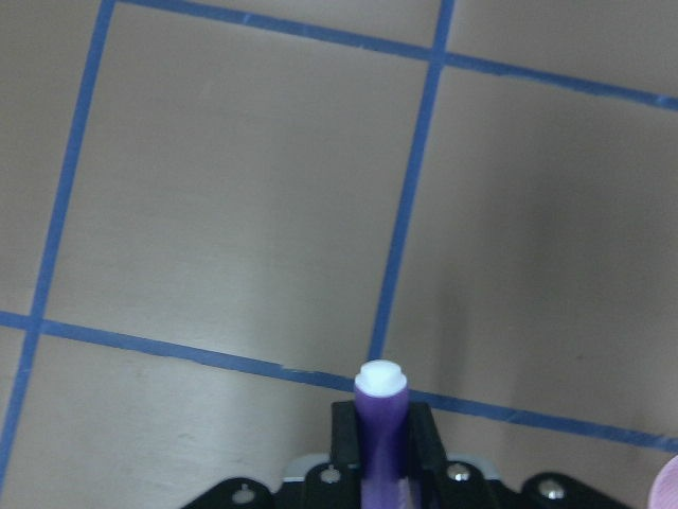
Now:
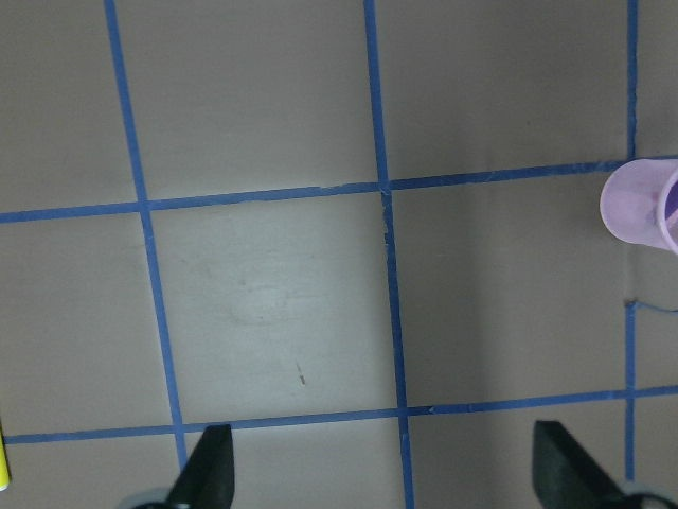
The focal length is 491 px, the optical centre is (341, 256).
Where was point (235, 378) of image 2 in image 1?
out of view
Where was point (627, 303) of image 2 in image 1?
out of view
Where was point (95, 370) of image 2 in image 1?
out of view
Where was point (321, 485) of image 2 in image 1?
out of view
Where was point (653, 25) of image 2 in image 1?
out of view
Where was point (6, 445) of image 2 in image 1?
out of view
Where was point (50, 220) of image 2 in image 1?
out of view
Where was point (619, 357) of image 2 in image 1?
out of view
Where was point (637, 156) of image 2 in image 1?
out of view
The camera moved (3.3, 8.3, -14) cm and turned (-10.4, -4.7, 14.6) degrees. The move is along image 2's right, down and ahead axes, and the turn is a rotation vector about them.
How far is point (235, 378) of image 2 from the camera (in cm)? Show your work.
In image 1: out of view, so can't triangulate
Depth by eye: about 51.9 cm
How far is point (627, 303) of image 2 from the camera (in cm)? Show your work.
In image 1: out of view, so can't triangulate
Depth by eye: about 50.0 cm
